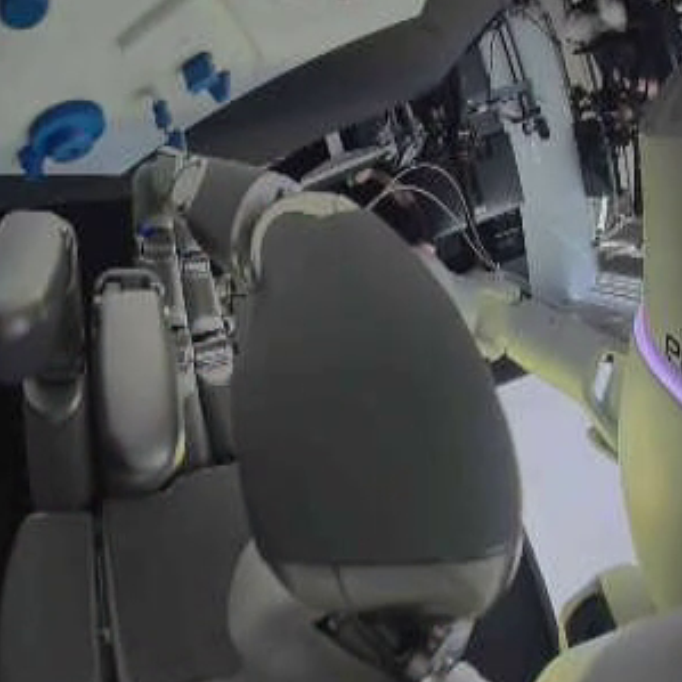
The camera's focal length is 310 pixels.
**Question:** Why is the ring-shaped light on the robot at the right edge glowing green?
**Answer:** The light at the right edge is glowing purple, not green.

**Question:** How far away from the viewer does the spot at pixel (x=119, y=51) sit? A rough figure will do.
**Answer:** 115 millimeters

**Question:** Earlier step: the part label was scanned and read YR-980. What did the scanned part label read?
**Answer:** YR-980

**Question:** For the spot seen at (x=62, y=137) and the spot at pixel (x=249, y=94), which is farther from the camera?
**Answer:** The spot at pixel (x=249, y=94)

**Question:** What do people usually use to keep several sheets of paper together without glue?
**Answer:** A paper clip or staple

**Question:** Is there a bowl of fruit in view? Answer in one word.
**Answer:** No

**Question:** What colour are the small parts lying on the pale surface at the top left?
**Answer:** Blue

